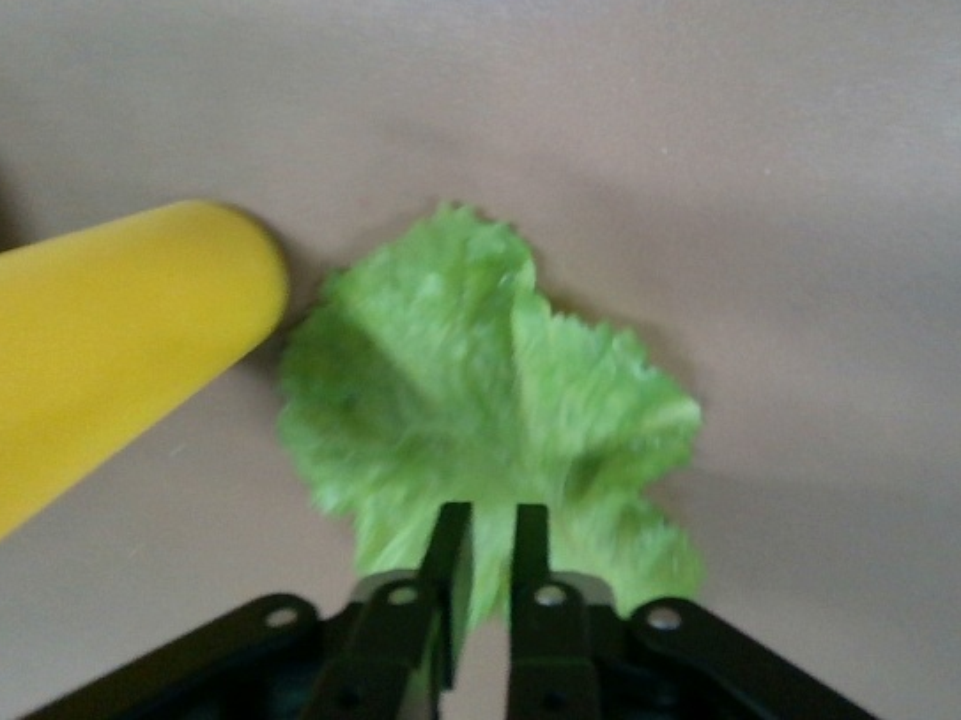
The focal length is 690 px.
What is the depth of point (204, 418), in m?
0.232
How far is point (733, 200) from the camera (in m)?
0.189
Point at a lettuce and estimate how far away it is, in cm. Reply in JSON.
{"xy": [438, 384], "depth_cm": 20.1}
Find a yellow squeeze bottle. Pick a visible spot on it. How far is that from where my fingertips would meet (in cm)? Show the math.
Where the fingertips would meet: at (497, 547), depth ~ 16.4 cm
Yellow squeeze bottle: at (103, 322), depth ~ 13.2 cm
Forward = object depth - fingertip depth = 13.2 - 16.4 = -3.2 cm
Right of the fingertips ~ -7.5 cm
Down from the fingertips ~ -5.5 cm
Straight-line distance = sqrt(forward**2 + right**2 + down**2) = sqrt((-3.2)**2 + (-7.5)**2 + (-5.5)**2) = 9.8 cm
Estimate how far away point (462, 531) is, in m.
0.147
